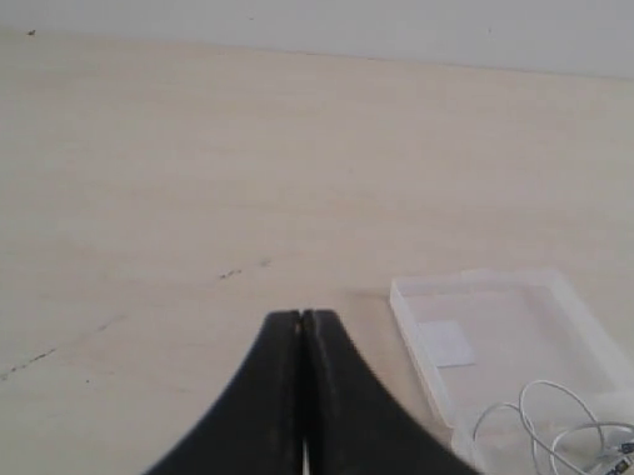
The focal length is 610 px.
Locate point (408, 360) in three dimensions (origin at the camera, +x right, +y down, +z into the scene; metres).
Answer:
(0.050, 0.068, 0.349)

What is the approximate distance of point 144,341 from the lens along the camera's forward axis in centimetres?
33.8

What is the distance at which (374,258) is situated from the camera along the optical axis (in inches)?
16.24

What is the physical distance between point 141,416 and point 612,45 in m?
0.619

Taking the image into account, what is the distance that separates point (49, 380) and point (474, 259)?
10.65 inches

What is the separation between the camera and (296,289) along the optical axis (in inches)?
15.05

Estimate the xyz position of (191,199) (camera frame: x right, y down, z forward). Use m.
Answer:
(-0.090, -0.027, 0.440)

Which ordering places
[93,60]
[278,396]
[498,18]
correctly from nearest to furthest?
[278,396]
[93,60]
[498,18]

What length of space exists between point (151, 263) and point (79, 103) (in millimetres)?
224

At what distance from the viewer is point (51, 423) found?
0.973 ft

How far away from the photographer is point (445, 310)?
0.382 metres

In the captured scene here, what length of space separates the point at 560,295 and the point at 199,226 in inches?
9.42

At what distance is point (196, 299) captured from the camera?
14.44 inches

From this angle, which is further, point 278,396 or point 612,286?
point 612,286

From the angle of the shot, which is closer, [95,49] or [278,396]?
[278,396]

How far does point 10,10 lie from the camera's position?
0.626m

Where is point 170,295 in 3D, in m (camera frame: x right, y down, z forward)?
(-0.087, 0.034, 0.367)

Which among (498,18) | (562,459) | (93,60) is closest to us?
(562,459)

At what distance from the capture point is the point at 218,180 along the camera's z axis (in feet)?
1.517

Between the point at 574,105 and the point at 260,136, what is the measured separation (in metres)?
0.329

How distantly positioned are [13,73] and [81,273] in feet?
0.962

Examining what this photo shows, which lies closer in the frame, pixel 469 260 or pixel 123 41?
pixel 469 260

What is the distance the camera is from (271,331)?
0.106 metres
